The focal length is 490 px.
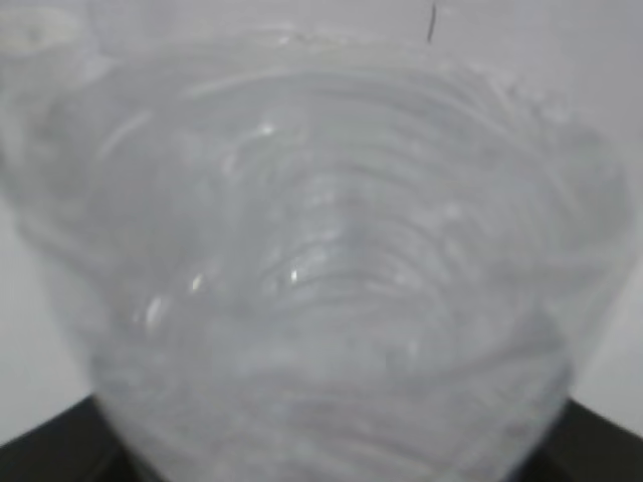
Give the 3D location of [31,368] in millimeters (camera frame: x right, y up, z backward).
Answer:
(-143, -72, -244)

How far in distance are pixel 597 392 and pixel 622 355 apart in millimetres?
32

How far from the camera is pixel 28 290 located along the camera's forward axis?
28.3 centimetres

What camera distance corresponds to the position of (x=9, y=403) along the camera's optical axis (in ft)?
0.751

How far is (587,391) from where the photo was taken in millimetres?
250

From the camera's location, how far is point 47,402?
0.230 metres

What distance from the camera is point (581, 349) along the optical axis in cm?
26.9

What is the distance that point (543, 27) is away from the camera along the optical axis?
381mm

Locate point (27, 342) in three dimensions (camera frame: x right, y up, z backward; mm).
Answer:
(-152, -62, -256)

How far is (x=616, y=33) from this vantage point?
0.377m

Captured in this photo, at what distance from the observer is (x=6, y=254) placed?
30.6 centimetres

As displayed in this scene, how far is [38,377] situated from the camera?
24.0 cm

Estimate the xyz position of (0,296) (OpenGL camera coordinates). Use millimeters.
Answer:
(-181, -42, -279)
